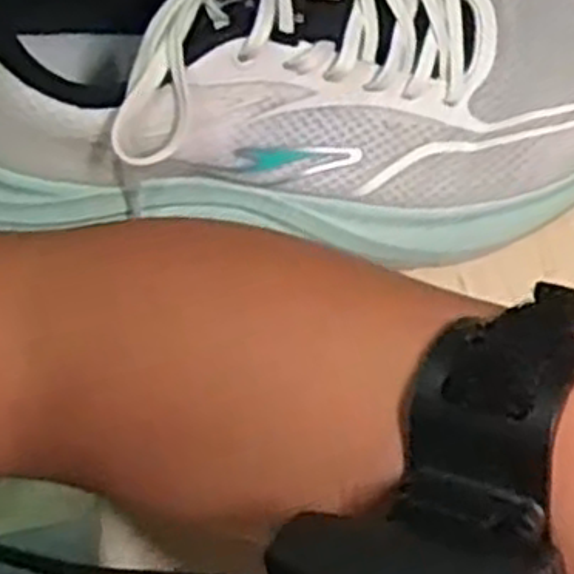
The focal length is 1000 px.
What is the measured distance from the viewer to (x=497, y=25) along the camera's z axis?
370mm

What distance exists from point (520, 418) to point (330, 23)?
173mm

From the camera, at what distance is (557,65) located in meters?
0.367

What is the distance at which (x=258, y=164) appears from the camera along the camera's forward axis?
350mm

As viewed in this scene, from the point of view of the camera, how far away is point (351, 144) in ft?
1.164

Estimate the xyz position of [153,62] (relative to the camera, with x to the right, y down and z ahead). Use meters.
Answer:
(-0.041, -0.071, 0.316)

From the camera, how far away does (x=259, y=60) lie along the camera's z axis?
0.328 metres

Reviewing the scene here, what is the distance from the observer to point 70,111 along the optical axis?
1.081 feet

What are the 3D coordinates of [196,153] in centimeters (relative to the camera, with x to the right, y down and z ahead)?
(-3.0, -4.5, 34.0)

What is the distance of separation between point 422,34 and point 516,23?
0.145ft

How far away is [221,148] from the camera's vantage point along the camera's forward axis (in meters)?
0.341

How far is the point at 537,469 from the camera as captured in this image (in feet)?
0.731

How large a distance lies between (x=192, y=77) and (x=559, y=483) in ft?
0.580

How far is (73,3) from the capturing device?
1.211 ft

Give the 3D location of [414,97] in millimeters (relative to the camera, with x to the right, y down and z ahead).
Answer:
(46, -69, 358)

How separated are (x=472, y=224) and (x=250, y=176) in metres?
0.085
